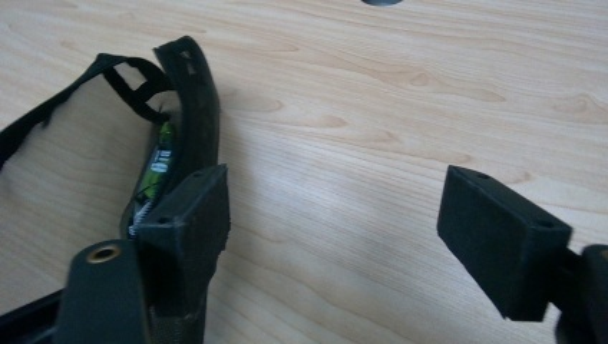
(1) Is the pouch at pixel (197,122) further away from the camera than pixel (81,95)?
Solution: No
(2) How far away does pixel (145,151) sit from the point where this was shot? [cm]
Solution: Pixel (145,151) sits about 22.9 cm away.
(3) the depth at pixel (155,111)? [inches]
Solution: Roughly 9.3 in.
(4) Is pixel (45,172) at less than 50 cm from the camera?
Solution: Yes
